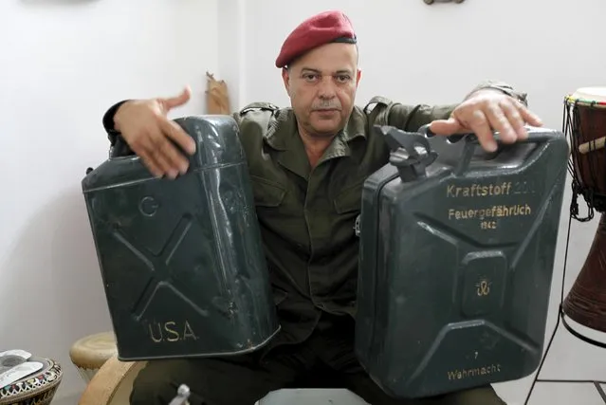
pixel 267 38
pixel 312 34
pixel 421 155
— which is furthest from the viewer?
pixel 267 38

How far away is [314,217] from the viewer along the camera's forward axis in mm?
1748

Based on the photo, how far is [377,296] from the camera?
1309mm

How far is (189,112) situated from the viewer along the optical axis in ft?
9.26

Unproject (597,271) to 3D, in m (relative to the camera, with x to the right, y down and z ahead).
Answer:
(0.78, 0.18, 1.79)

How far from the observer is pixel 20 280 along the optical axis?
2.30 meters

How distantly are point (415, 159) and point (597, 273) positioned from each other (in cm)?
86

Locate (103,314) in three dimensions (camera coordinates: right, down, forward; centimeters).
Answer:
(-75, 42, 256)

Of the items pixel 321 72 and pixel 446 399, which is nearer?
pixel 446 399

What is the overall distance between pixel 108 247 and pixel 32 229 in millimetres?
1043

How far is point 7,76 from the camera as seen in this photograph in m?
2.17

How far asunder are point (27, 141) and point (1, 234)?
32 cm

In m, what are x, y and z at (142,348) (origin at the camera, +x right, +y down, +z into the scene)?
(-0.34, 0.31, 1.44)

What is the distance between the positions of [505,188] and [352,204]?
1.73ft

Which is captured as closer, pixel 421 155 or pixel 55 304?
pixel 421 155

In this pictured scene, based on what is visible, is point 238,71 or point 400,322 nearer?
point 400,322

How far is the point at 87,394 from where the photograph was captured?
5.99 feet

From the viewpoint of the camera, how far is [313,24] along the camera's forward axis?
5.85 feet

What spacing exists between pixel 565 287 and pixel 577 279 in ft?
1.15

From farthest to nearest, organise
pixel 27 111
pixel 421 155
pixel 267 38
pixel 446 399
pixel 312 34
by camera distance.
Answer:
pixel 267 38
pixel 27 111
pixel 312 34
pixel 446 399
pixel 421 155

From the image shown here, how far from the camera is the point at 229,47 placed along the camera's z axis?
285 cm

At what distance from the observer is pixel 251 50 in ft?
9.34

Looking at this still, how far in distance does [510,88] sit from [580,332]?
0.98m
